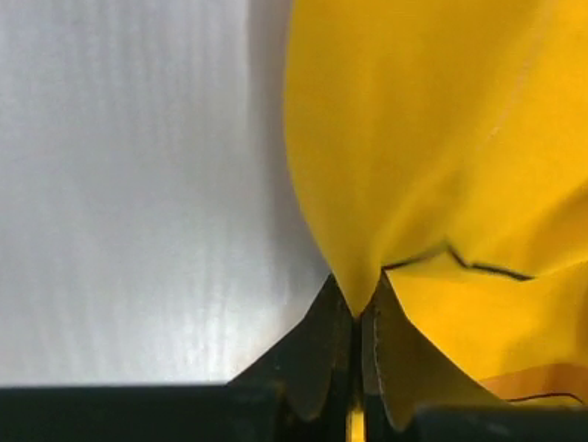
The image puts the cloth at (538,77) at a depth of 11.8 centimeters.
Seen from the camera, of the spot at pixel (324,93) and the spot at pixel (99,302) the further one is the spot at pixel (99,302).
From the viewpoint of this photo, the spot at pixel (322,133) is 11.8 centimeters away.
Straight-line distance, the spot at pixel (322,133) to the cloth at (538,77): 4.8 centimeters.
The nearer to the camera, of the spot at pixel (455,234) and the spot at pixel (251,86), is the spot at pixel (251,86).
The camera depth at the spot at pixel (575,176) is 13.2 centimeters.
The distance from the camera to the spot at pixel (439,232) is 14.0 centimeters.
